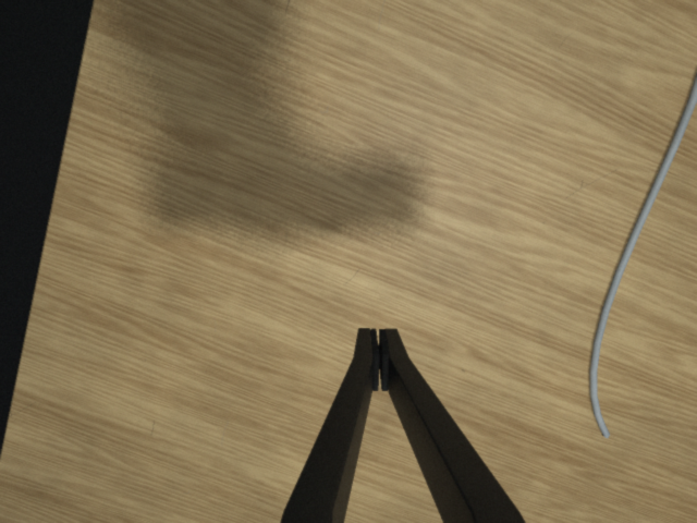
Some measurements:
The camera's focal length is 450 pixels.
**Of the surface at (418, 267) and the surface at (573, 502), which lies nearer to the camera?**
surface at (418, 267)

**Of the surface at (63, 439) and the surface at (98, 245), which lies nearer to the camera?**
surface at (98, 245)

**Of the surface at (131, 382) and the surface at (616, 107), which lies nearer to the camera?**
surface at (616, 107)

